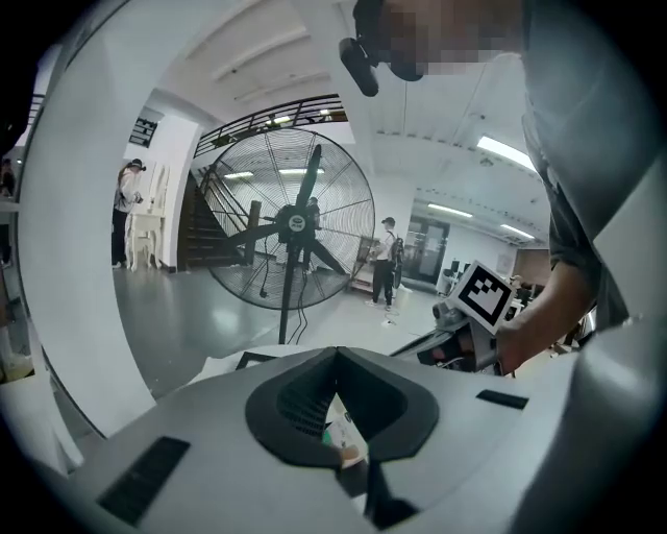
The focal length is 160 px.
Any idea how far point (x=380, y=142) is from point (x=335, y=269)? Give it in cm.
271.1 cm
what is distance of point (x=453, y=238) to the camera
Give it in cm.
385.2 cm
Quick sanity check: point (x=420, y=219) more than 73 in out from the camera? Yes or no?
Yes
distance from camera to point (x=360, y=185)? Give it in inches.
25.9 in
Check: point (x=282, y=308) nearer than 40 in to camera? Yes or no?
Yes
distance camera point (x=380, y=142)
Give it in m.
2.200 m
